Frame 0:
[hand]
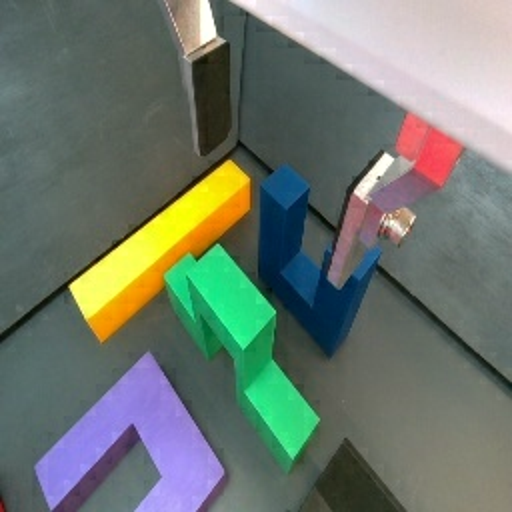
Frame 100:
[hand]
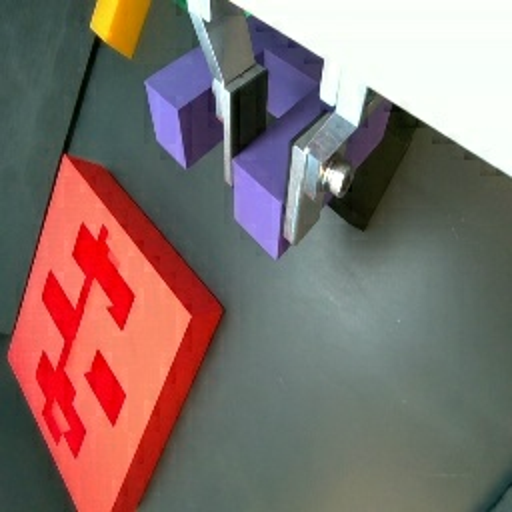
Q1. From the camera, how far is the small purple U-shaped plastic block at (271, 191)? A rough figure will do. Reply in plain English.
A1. The depth is 143 mm.

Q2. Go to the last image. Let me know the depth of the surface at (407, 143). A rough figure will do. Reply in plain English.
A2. It's about 229 mm away.

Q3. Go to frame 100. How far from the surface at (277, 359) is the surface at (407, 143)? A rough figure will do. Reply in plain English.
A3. 171 mm or so.

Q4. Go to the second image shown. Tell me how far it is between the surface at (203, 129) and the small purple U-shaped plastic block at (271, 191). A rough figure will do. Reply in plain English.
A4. I get 70 mm.

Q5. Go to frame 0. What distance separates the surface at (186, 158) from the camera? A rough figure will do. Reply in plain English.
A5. The depth is 390 mm.

